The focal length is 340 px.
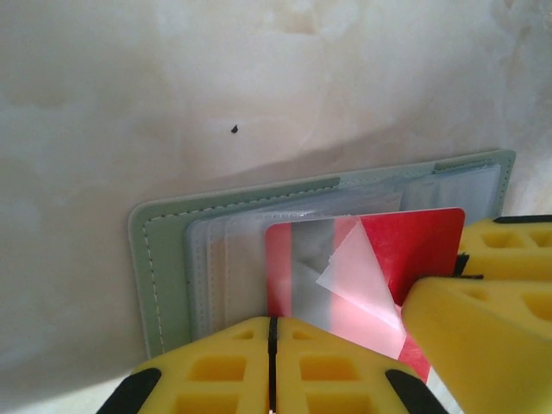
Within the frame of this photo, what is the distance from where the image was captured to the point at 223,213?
0.274ft

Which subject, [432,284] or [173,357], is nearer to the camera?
[173,357]

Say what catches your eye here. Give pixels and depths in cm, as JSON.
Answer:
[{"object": "red credit card", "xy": [414, 242], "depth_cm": 9.4}]

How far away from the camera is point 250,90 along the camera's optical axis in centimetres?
7.8

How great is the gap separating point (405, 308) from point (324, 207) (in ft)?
0.125

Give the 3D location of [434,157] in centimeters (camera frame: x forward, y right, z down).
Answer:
(12.3, 6.0, -1.9)

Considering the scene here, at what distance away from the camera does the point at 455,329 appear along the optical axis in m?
0.082

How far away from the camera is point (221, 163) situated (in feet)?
0.264

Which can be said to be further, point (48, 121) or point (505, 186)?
point (505, 186)

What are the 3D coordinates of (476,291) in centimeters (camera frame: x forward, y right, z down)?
(8.4, 5.2, 2.0)

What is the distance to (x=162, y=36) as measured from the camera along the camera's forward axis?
0.065 m

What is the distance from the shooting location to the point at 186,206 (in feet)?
0.257

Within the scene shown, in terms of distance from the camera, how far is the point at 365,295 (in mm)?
100

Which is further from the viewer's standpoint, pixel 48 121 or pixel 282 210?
pixel 282 210

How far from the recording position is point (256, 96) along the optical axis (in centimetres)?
7.9

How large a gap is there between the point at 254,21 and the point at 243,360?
7.2 centimetres

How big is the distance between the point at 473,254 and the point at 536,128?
10.4 centimetres
